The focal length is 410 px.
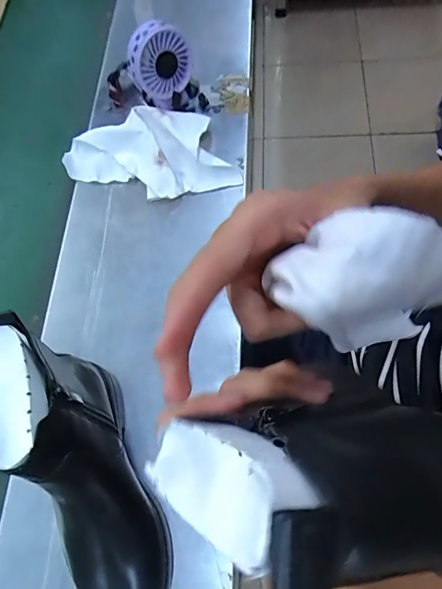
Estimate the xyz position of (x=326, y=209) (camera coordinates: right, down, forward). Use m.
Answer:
(0.052, -0.041, 0.203)

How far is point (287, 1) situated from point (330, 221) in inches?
78.19

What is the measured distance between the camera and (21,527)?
38.1 cm

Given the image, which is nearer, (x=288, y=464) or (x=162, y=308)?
(x=288, y=464)

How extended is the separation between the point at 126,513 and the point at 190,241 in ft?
1.05

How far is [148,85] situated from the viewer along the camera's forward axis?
0.56m

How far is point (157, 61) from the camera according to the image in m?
0.54

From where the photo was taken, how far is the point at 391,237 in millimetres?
162

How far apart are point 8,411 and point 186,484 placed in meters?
0.19

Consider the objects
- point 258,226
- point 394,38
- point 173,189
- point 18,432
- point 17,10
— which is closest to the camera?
point 258,226

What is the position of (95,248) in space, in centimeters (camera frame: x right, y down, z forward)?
(-15.6, -5.5, 51.6)

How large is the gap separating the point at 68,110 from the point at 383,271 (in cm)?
108.4

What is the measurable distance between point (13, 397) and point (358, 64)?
6.151 feet

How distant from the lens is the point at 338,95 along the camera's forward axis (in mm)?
1702

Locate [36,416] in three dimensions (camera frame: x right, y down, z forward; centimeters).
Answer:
(-12.5, 8.4, 27.5)

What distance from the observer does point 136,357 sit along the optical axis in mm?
467

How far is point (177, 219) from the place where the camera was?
0.54 metres

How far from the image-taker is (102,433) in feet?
1.10

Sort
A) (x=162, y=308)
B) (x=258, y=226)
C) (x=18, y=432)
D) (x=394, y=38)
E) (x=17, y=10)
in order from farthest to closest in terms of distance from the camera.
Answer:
(x=394, y=38) → (x=17, y=10) → (x=162, y=308) → (x=18, y=432) → (x=258, y=226)

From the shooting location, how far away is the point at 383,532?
130 mm

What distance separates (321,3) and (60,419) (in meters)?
2.04

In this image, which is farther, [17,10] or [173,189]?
[17,10]

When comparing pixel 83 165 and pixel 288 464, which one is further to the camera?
pixel 83 165
